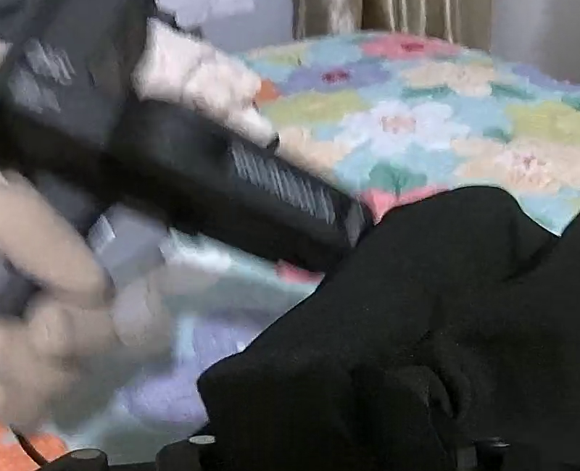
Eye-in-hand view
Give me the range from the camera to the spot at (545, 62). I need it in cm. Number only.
132.1
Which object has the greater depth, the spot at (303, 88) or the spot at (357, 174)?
spot at (303, 88)
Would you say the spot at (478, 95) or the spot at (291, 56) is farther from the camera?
spot at (291, 56)
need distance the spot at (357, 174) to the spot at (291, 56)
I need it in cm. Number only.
44.6
